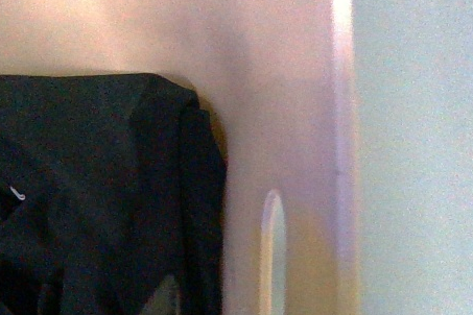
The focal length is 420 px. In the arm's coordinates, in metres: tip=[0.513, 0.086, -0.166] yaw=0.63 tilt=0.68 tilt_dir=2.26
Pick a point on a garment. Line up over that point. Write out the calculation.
Garment: pixel (52, 196)
Spot straight below the gripper: (213, 272)
Error right in the picture ≈ -0.082 m
Error up in the picture ≈ 0.036 m
Picture right, in the arm's axes = (cos(yaw), sin(yaw)) = (cos(0.63), sin(0.63)) = (0.808, 0.589)
Picture up, in the arm's axes = (-sin(yaw), cos(yaw)) = (-0.589, 0.808)
Move = error right · picture right + error up · picture up = -0.082 · (0.808, 0.589) + 0.036 · (-0.589, 0.808) = (-0.087, -0.019) m
Goal = tip + move = (0.513, 0.086) + (-0.087, -0.019) = (0.426, 0.067) m
Distance to move = √((-0.087)² + (-0.019)²) = 0.089 m
Lined up already (within 0.02 m)? 0.089 ≥ 0.02, so no
